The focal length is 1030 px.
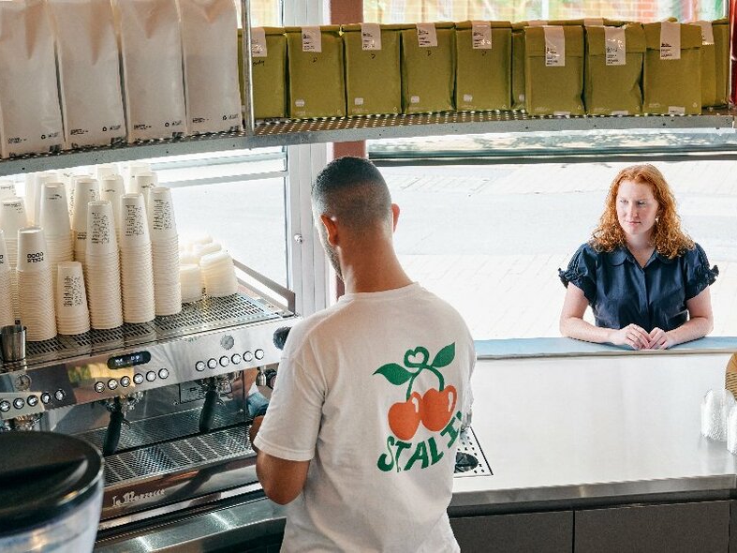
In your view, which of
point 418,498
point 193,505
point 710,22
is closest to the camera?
point 418,498

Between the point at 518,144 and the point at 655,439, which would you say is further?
the point at 518,144

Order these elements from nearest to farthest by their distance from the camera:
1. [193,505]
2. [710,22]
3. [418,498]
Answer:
1. [418,498]
2. [193,505]
3. [710,22]

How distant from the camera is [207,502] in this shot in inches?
101

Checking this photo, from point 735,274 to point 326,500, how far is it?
5.90 meters

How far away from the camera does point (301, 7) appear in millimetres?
3822

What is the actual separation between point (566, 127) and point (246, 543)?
1.42 meters

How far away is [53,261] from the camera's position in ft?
8.12

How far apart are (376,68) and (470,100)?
0.93ft

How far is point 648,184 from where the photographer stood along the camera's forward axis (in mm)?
3984

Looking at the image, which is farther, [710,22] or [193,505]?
[710,22]

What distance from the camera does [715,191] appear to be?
24.8 feet

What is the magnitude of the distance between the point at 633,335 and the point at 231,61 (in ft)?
6.21

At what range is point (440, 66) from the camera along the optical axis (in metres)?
2.88

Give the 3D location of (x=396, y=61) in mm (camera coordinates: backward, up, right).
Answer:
(-2855, 597, 78)

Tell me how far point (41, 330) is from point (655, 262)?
8.15 ft

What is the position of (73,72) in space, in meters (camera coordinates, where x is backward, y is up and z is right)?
(-2.36, 0.47, -0.68)

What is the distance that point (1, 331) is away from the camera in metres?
2.31

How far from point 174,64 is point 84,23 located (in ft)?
0.76

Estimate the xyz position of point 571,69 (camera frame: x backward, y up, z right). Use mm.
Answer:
(-2884, 580, 571)

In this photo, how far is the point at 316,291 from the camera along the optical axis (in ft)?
13.3

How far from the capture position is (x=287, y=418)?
205 centimetres

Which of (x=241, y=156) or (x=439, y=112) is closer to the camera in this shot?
(x=439, y=112)
